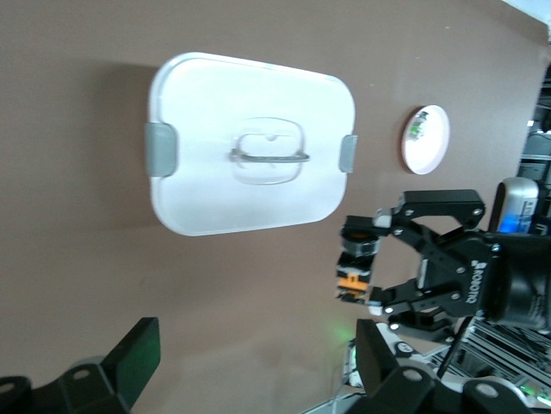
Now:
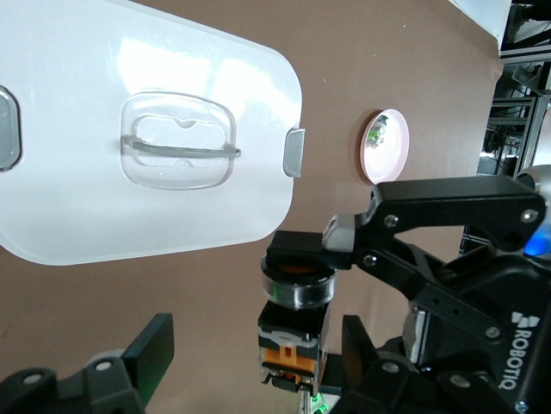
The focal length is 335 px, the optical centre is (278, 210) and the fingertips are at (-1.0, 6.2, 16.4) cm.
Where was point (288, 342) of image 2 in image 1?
[354, 272]
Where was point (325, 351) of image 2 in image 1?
[372, 282]
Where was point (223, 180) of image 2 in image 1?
[295, 177]
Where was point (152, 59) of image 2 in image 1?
[252, 95]
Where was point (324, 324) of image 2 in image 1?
[372, 264]
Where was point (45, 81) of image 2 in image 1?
[191, 118]
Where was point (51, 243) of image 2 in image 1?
[190, 221]
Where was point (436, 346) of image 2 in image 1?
[432, 278]
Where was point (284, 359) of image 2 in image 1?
[350, 283]
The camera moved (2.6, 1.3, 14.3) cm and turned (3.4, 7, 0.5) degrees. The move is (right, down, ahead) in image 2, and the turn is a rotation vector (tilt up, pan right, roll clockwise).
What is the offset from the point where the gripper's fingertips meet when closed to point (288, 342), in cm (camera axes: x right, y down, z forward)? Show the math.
Same point in image 1: (354, 272)
Lens distortion: small
Corrected for the turn = (354, 272) rotated by (-3.4, -7, -0.5) degrees = (313, 291)
Parallax in y = 291 - 342 = -51 px
Pixels from centre = 291 - 210 = 81 px
Depth = (focal length · move down - pixels from centre · move ahead) / parallax = (335 · 1.3 - 81 · 14.3) / (-51) = (435.5 - 1158.3) / (-51) = -722.8 / (-51) = 14.2 cm
Right of the camera = (x - centre x) · depth / focal length = (288 - 278) · 14.2 / 335 = 0.4 cm
Down from the camera = (y - centre y) · depth / focal length = (342 - 210) · 14.2 / 335 = 5.6 cm
Offset = (right, down, depth) - fingertips = (0.4, 5.6, 14.2) - (-1.0, 6.2, 16.4) = (1.4, -0.6, -2.2) cm
Is that point where the fingertips would close? yes
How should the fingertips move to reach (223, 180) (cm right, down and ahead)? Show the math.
Same point in image 1: (295, 177)
Lens distortion: small
Corrected for the turn = (295, 177) rotated by (-3.4, -7, -0.5) degrees = (254, 197)
Parallax in x = 254 - 223 = 31 px
Pixels from centre = 254 - 278 = -24 px
Depth = (focal length · move right - pixels from centre · move ahead) / parallax = (335 · 2.6 - (-24) · 14.3) / 31 = (871 - (-343.2)) / 31 = 1214.2 / 31 = 39.2 cm
Right of the camera = (x - centre x) · depth / focal length = (223 - 278) · 39.2 / 335 = -6.4 cm
Down from the camera = (y - centre y) · depth / focal length = (180 - 210) · 39.2 / 335 = -3.5 cm
Offset = (right, down, depth) - fingertips = (-6.4, -3.5, 39.2) - (-1.0, 6.2, 16.4) = (-5.4, -9.7, 22.8) cm
Is that point where the fingertips would close? no
